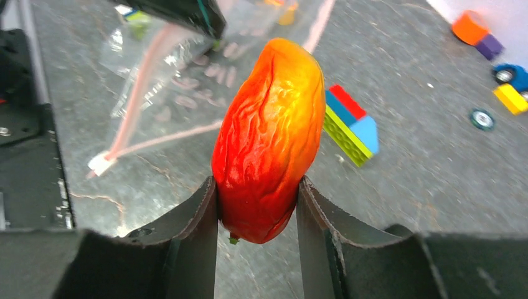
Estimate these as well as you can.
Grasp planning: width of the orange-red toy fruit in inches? 1.9 in
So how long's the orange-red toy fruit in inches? 4.0 in
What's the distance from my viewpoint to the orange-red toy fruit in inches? 4.9 in
